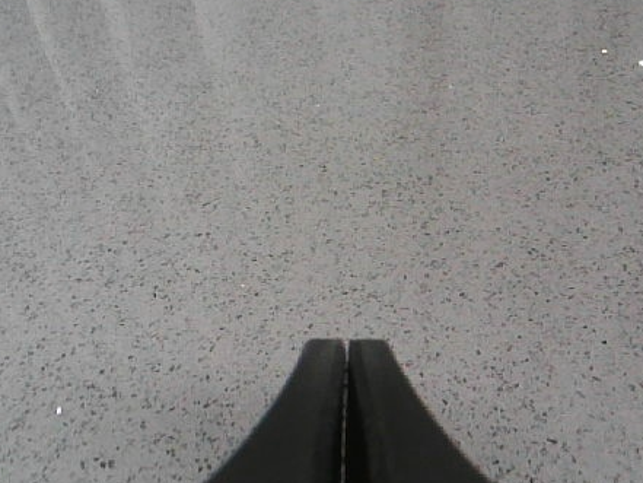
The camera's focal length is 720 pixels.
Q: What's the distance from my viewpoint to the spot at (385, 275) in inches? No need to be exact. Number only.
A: 15
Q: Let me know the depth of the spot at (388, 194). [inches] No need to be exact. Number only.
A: 16
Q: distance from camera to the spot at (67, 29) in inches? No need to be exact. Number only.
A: 23
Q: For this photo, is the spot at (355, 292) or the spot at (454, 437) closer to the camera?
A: spot at (454, 437)
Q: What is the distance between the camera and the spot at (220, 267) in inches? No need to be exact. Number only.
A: 15
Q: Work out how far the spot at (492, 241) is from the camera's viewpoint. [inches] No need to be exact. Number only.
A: 15
